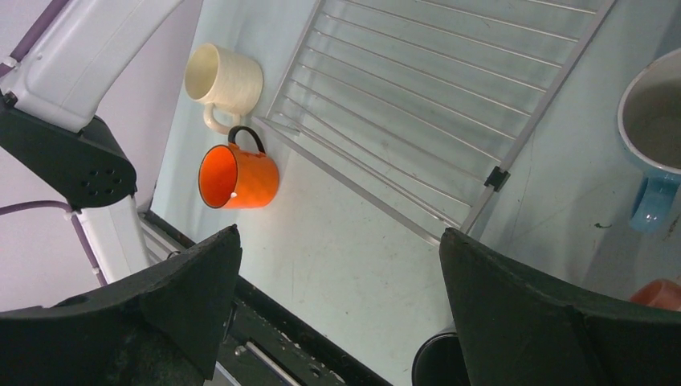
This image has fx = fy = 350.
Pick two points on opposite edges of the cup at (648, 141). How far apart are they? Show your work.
Actual size ≈ 11.1 cm
Edge pixels: (648, 65), (648, 232)
Size in the image = 232 - 65 = 167 px
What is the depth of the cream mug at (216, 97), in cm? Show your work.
Actual size ≈ 12.0 cm
Edge pixels: (206, 125), (234, 52)
Size in the image = √((234 - 206)² + (125 - 52)²) = 78 px
Distance = focal length · actual size / size in the image = 350 · 12.0 / 78 = 53.8 cm
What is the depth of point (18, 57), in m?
0.279
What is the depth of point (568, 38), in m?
0.330
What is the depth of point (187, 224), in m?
0.663
